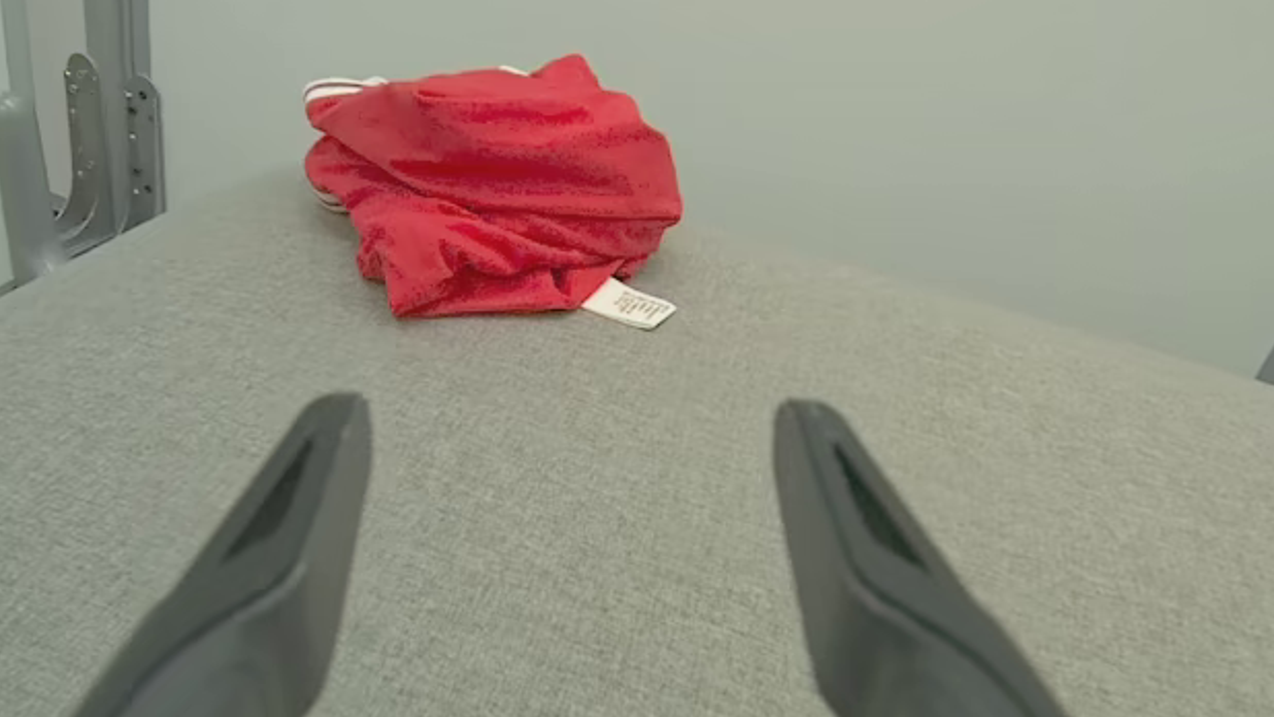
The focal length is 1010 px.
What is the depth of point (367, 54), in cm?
84.2
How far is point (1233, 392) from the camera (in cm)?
43.5
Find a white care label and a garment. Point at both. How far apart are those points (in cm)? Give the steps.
White care label: pixel (633, 308), depth ≈ 39.8 cm
Garment: pixel (495, 167), depth ≈ 38.5 cm
Difference in the image plane ≈ 7.6 cm
Depth difference = 39.8 − 38.5 = 1.3 cm
Total distance = √(difference in the image plane² + depth difference²) = √(7.6² + 1.3²) = 7.7 cm
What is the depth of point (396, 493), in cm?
29.1
